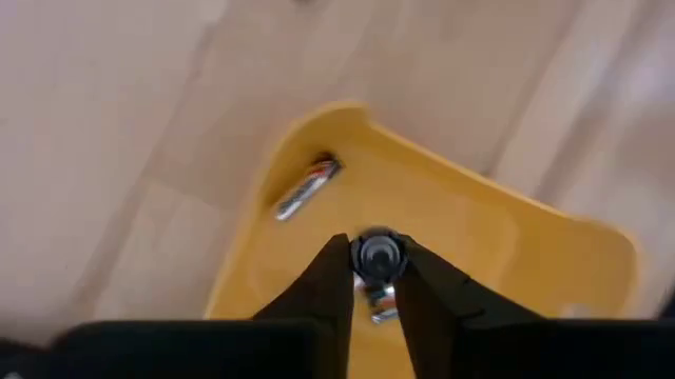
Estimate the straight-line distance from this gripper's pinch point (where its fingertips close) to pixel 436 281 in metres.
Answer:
0.037

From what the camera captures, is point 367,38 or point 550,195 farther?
point 550,195

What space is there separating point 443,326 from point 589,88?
27.1 centimetres

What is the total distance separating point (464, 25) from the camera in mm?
218

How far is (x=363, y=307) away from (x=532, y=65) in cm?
20.7

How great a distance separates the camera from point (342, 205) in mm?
224

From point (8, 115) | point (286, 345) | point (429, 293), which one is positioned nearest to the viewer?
point (286, 345)

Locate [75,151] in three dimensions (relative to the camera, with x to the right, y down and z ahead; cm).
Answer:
(-14.2, -2.2, 18.2)

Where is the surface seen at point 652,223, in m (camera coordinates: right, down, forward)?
(0.272, 0.027, 0.294)

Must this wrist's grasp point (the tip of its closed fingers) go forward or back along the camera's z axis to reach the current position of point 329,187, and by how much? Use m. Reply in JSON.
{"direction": "forward", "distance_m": 0.110}

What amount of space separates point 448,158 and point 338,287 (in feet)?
0.611

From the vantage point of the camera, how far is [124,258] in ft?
0.654

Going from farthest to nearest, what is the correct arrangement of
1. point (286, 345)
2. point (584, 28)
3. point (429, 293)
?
point (584, 28)
point (429, 293)
point (286, 345)

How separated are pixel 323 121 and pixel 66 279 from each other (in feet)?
0.572

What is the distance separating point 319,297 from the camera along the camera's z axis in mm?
66

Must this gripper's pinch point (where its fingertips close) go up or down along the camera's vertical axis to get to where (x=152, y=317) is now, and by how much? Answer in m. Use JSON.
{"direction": "down", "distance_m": 0.059}

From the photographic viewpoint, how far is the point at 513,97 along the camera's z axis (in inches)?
9.34

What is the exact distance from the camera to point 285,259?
0.731 ft

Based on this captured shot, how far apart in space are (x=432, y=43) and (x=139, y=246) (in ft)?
0.716

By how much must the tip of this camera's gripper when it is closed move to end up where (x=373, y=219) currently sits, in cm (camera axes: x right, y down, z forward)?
(1.3, -0.1, 12.2)

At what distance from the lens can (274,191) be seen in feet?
0.693

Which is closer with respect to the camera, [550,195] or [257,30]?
[257,30]

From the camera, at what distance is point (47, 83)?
0.172 meters

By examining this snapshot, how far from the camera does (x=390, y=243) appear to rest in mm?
91

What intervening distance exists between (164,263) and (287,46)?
0.149m

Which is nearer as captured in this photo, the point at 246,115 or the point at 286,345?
the point at 286,345

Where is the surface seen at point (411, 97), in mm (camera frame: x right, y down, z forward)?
(46, -62, 220)
